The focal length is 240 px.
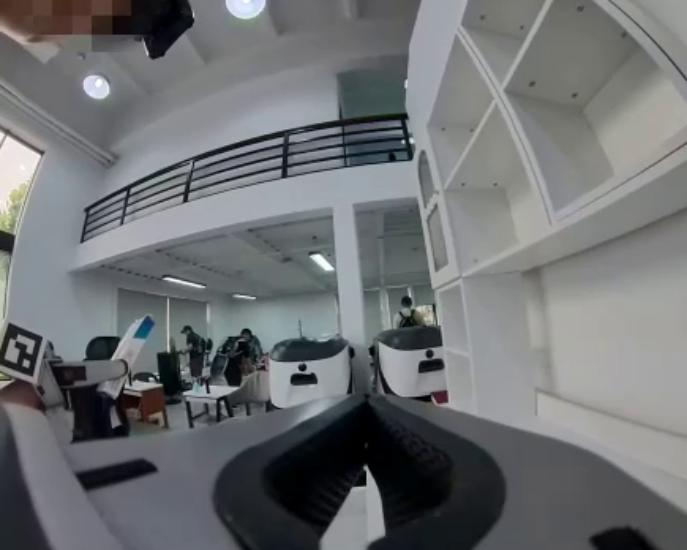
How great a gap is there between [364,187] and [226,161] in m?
1.98

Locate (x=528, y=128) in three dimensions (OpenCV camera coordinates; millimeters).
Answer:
(338, -279, 327)

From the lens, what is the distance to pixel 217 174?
114.88 inches

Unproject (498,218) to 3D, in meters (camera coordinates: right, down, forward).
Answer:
(0.536, -0.200, 0.716)

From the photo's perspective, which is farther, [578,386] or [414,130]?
[414,130]

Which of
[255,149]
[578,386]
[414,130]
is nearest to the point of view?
[578,386]

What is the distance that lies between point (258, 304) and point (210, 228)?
2843 mm

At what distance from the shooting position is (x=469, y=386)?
83.0 centimetres

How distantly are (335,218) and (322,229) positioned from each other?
1.13 m

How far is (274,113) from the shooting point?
302.4 centimetres

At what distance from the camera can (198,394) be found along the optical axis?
235.1 centimetres

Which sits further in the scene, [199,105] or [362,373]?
[199,105]

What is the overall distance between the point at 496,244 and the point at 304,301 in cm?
456.6

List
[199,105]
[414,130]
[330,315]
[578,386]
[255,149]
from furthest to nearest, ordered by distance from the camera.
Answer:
1. [330,315]
2. [199,105]
3. [255,149]
4. [414,130]
5. [578,386]

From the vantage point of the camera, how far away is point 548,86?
1.005 ft

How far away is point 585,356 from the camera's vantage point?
1.499ft

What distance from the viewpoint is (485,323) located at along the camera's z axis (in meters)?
0.65

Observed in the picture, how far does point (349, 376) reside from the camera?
150.6 cm

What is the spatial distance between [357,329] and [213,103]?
414.7 cm

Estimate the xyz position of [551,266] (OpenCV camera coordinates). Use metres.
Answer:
(0.671, -0.031, 0.602)

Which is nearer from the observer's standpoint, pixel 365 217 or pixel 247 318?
pixel 365 217

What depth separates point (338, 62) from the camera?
292.3 cm

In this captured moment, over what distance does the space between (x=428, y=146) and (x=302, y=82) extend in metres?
3.47
